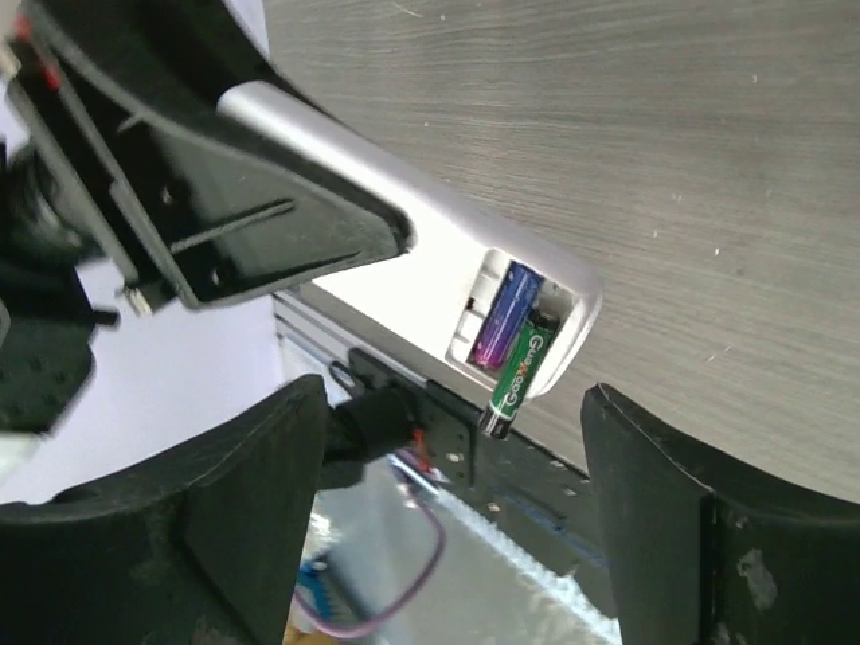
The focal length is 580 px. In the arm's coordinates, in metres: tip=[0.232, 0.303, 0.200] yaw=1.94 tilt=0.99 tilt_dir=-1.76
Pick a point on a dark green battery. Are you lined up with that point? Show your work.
Dark green battery: at (539, 329)
Going straight down, the gripper lands at: (555, 350)
Error right in the picture ~ -0.003 m
Error up in the picture ~ 0.006 m
Picture right, in the arm's axes = (cos(yaw), sin(yaw)) = (cos(1.94), sin(1.94)) = (-0.361, 0.933)
Picture up, in the arm's axes = (-sin(yaw), cos(yaw)) = (-0.933, -0.361)
Move = error right * picture right + error up * picture up = -0.003 * (-0.361, 0.933) + 0.006 * (-0.933, -0.361) = (-0.005, -0.005) m
New position = tip + move = (0.232, 0.303) + (-0.005, -0.005) = (0.227, 0.298) m
Length of the move = sqrt((-0.005)**2 + (-0.005)**2) = 0.007 m
Lined up (within 0.02 m)? 0.007 < 0.02, so yes
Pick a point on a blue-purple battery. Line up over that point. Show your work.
Blue-purple battery: at (519, 289)
Going straight down, the gripper lands at: (555, 350)
Error right in the picture ~ -0.009 m
Error up in the picture ~ 0.018 m
Picture right, in the arm's axes = (cos(yaw), sin(yaw)) = (cos(1.94), sin(1.94)) = (-0.361, 0.933)
Picture up, in the arm's axes = (-sin(yaw), cos(yaw)) = (-0.933, -0.361)
Move = error right * picture right + error up * picture up = -0.009 * (-0.361, 0.933) + 0.018 * (-0.933, -0.361) = (-0.014, -0.015) m
New position = tip + move = (0.232, 0.303) + (-0.014, -0.015) = (0.218, 0.288) m
Length of the move = sqrt((-0.014)**2 + (-0.015)**2) = 0.021 m
Already lined up (within 0.02 m)? 0.021 >= 0.02, so no
